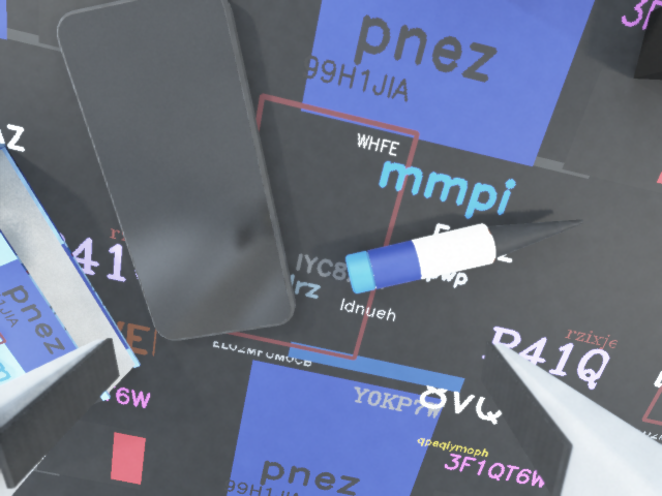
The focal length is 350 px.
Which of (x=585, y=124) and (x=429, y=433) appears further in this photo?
(x=429, y=433)

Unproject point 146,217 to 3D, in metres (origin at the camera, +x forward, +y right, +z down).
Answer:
(0.162, -0.086, -0.014)

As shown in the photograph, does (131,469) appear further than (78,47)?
Yes

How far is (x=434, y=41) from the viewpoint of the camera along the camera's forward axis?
149 mm

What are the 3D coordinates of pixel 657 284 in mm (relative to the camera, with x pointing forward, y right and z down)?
(176, 165, 19)

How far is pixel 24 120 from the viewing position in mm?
160

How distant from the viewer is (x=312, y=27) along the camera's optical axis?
0.485 ft

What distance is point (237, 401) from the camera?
19.8 cm

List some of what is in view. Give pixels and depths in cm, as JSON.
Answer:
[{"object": "phone", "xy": [181, 161], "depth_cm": 15.5}, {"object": "marker", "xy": [445, 252], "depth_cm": 15.4}]

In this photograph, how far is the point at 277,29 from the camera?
0.487 ft

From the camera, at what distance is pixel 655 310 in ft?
0.59

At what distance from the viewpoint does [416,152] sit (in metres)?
0.16

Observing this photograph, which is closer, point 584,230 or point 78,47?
point 78,47

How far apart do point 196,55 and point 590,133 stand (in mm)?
176

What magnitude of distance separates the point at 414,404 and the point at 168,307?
0.470 ft

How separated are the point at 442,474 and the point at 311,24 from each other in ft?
0.82

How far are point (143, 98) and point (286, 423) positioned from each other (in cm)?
18.2

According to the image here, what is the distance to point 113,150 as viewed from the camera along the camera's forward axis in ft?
0.51
